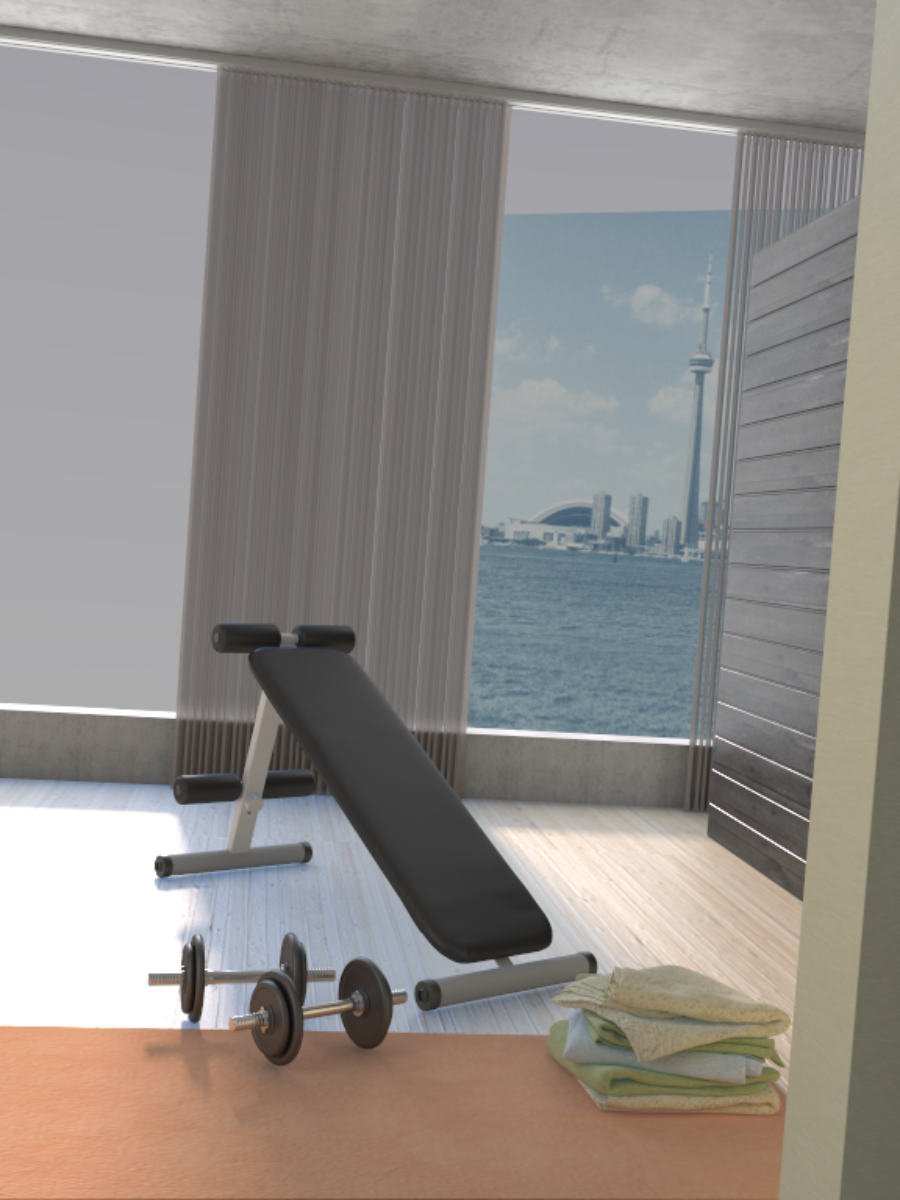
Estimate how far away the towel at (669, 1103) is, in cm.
268.5
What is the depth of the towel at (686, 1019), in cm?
272.0
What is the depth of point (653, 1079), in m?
2.647
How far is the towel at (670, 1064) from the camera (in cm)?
270.8
